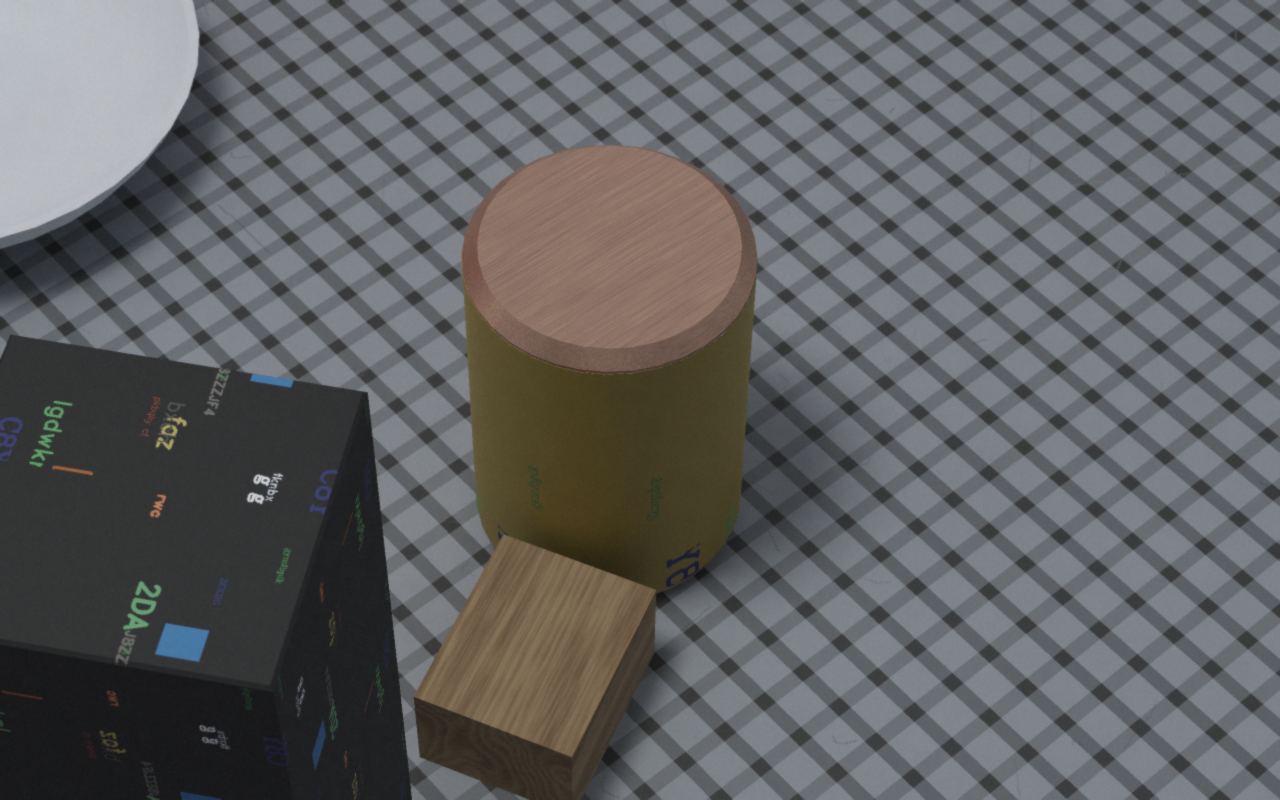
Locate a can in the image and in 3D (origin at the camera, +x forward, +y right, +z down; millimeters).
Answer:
(610, 359), at (672, -7, -10)

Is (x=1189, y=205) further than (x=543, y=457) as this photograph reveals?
Yes

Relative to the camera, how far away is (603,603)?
72.2 centimetres

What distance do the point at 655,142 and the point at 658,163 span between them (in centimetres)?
15.4

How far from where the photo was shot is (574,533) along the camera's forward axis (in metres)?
0.730

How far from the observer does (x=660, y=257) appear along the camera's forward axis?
0.689m

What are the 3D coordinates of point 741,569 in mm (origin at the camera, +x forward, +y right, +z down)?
(766, 28, 47)

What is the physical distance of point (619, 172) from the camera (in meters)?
0.706

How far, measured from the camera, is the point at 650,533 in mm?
731

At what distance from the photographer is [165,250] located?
832mm

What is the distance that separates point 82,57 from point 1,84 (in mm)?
26

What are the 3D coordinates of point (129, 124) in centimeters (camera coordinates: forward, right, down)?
(84.7, -15.6, -8.4)

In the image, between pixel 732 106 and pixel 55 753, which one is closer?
pixel 55 753

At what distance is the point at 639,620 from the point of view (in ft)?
2.358

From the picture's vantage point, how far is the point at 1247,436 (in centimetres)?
79.5

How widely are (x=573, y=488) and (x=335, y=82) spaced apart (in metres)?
0.217

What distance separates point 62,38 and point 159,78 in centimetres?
4.8

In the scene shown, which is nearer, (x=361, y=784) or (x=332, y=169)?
(x=361, y=784)
